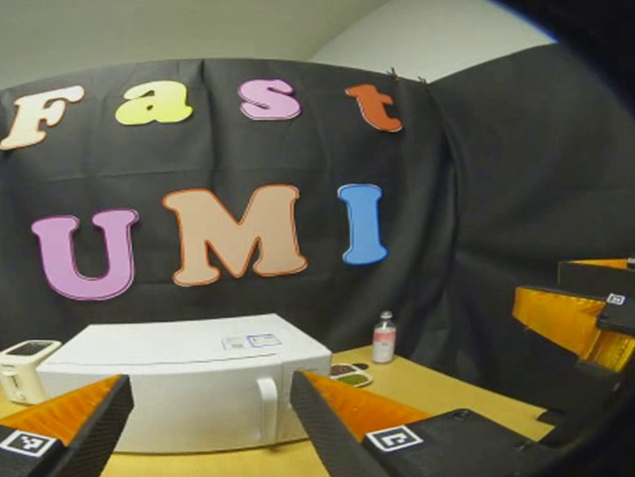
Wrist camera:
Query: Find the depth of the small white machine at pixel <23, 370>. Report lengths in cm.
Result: 35.6 cm.
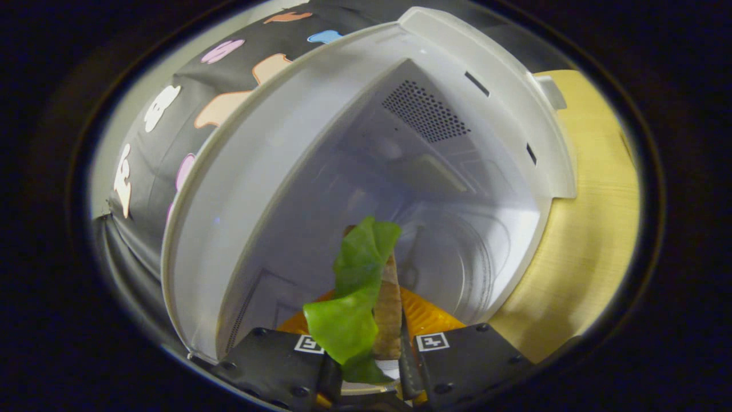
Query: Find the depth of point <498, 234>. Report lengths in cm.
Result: 15.9 cm.
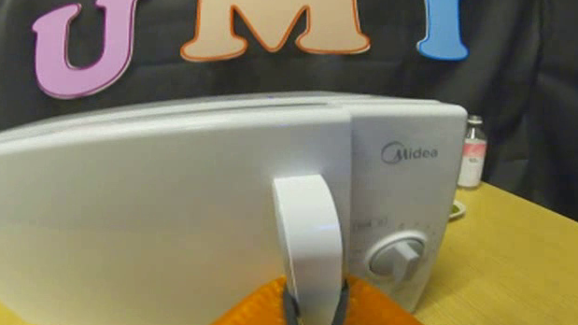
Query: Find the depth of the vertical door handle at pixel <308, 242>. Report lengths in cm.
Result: 10.7 cm.
